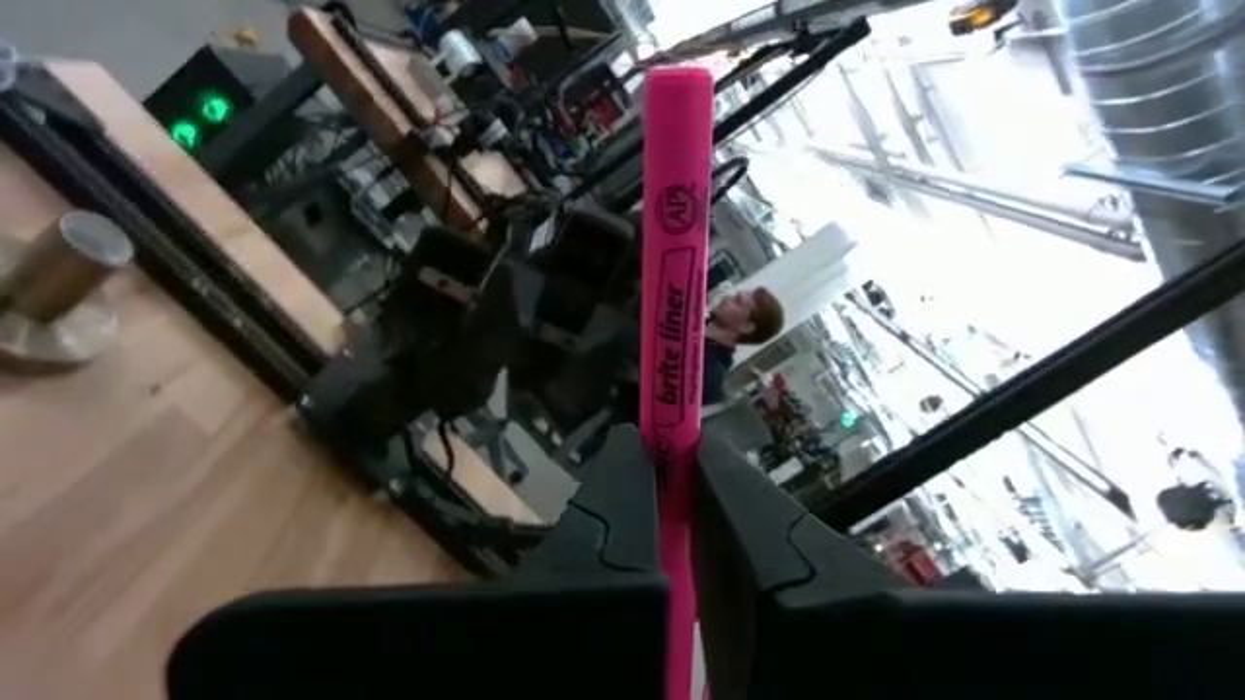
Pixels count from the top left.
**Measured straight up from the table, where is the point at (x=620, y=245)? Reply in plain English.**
Its height is 32.4 cm.

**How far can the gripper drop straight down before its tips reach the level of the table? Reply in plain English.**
The tips are 33.7 cm up.

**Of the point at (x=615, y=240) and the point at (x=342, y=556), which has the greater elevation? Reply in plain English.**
The point at (x=615, y=240) is higher.

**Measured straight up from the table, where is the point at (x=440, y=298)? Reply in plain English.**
It's 21.7 cm up.

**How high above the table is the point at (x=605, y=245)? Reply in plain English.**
Its height is 31.6 cm.

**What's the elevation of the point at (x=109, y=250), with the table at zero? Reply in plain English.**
It's 7.7 cm up.

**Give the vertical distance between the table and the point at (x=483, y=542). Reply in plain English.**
It's 3.2 cm up.

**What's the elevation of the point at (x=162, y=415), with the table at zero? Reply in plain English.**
Its height is 0.0 cm.

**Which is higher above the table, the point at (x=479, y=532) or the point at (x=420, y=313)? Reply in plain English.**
It's the point at (x=420, y=313).

